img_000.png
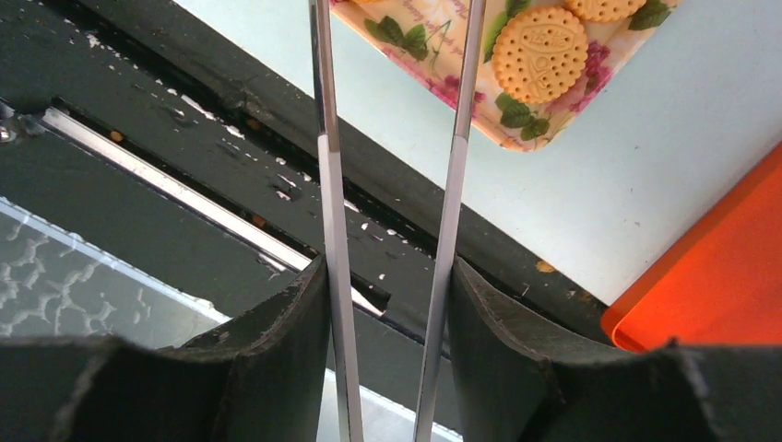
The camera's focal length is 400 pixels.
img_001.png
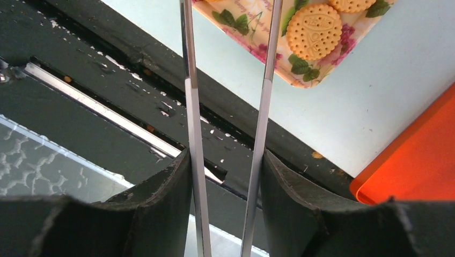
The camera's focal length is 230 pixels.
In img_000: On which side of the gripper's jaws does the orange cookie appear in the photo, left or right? right
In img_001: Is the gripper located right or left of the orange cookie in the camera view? left
